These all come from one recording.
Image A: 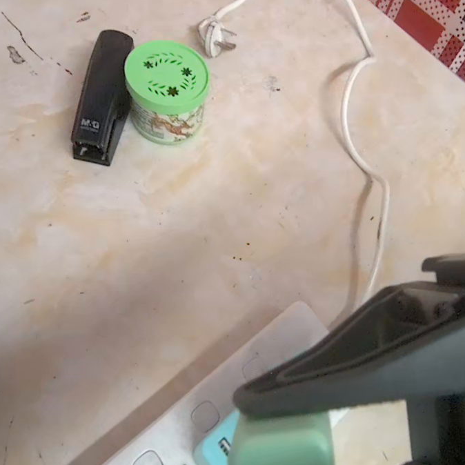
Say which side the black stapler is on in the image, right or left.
left

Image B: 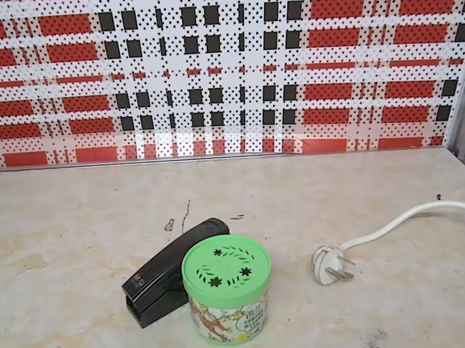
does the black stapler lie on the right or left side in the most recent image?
left

